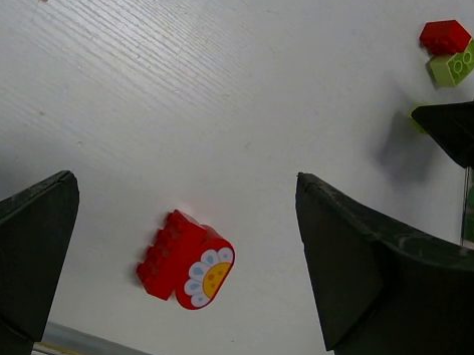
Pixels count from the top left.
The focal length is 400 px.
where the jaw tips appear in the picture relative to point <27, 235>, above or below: above
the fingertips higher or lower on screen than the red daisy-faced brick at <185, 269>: higher
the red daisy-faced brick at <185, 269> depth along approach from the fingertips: 1.3 in
